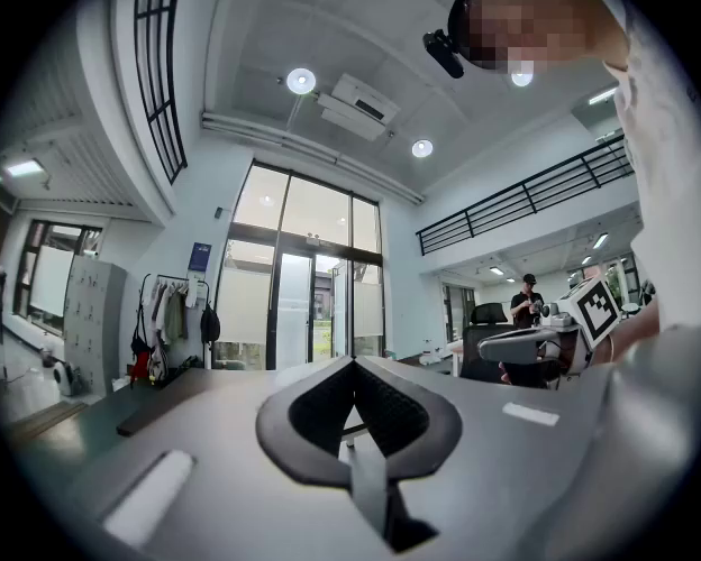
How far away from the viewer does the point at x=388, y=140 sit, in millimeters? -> 3632 mm
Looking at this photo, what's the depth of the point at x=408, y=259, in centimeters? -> 441.1 cm
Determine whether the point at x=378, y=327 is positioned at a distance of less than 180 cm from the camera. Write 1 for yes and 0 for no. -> 0
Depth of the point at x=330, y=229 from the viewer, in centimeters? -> 370.9 cm
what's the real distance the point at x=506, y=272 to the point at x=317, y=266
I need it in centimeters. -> 591.2 cm
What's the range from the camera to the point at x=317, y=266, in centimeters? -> 345.7 cm
